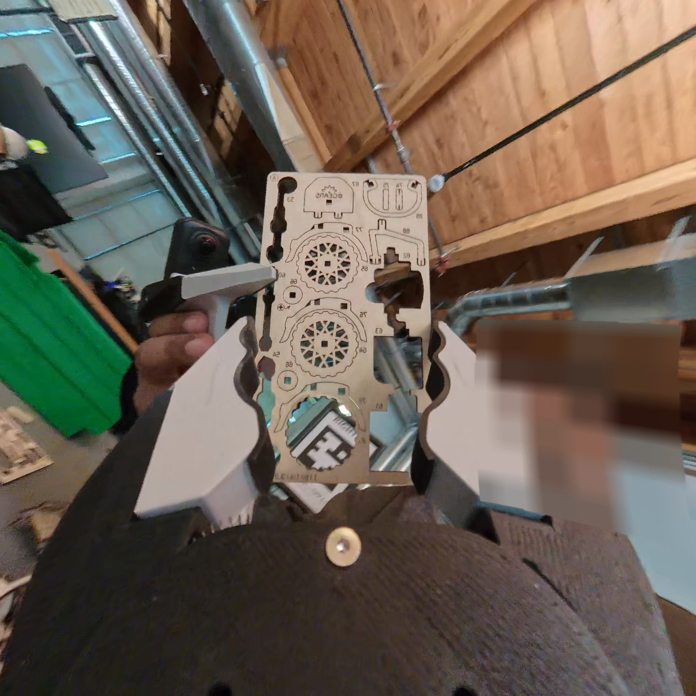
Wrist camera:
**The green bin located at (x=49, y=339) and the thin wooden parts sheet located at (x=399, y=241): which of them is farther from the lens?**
green bin

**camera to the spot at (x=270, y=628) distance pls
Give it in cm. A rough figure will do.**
4

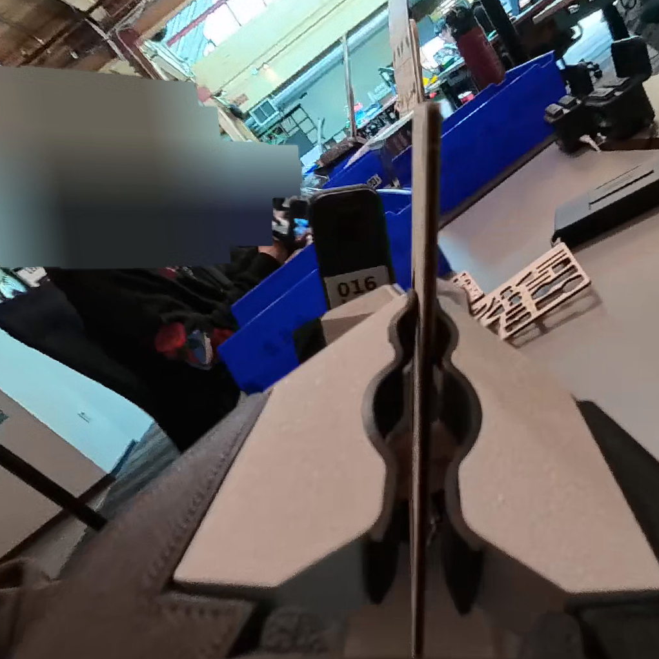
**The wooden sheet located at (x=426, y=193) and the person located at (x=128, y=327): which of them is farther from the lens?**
person

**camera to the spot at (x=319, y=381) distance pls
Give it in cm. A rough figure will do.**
10

